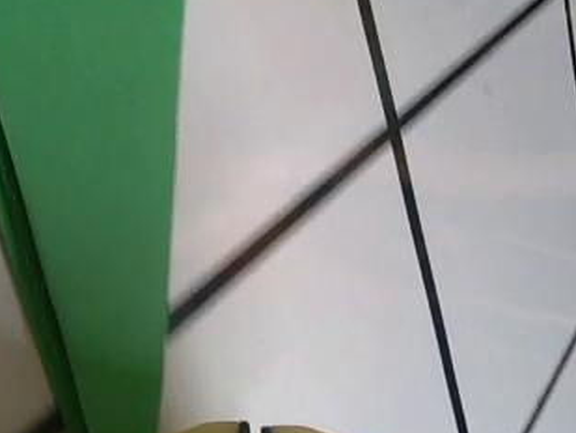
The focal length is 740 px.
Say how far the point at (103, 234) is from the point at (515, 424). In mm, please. 143 mm
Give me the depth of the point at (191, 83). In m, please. 0.097 m
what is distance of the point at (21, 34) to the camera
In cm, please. 7.7 cm
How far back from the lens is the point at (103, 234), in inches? 3.4 in
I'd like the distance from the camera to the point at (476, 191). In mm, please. 167 mm
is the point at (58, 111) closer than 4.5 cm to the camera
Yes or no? No
